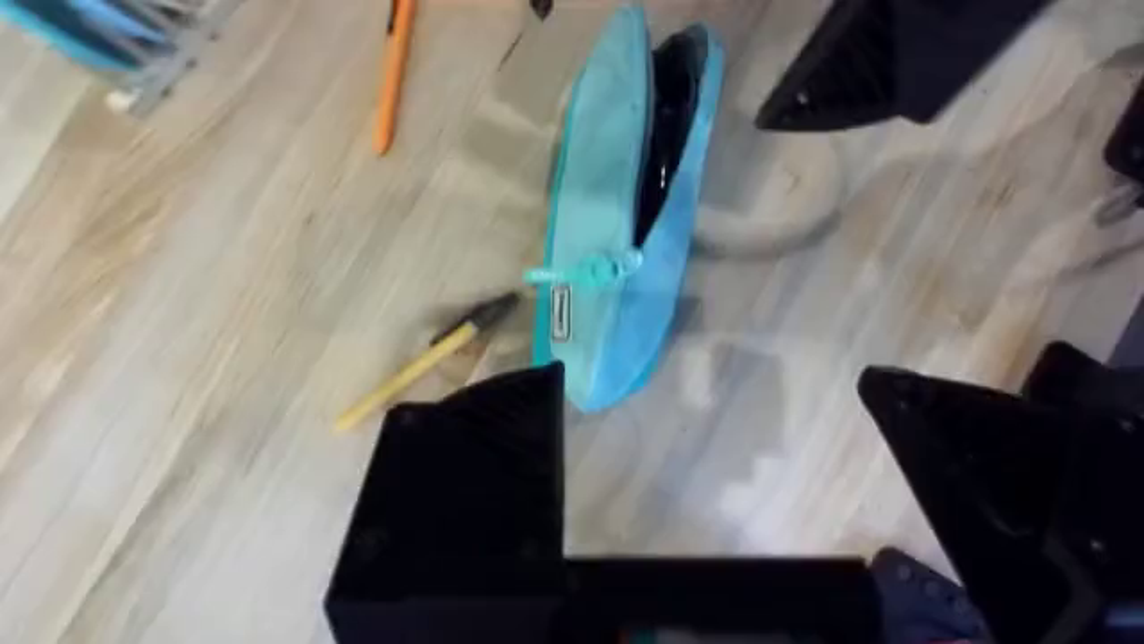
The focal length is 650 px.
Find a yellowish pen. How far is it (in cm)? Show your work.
Location: (420, 364)
Opposite edges: (335, 427), (514, 294)
Size in the image = sqrt((514 - 335)**2 + (427 - 294)**2) = 223 px
True size ~ 14.4 cm
Distance = focal length * true size / size in the image = 650 * 14.4 / 223 = 42.0 cm
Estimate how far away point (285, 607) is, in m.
0.420
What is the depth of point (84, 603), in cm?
42.0
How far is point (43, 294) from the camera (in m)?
0.429
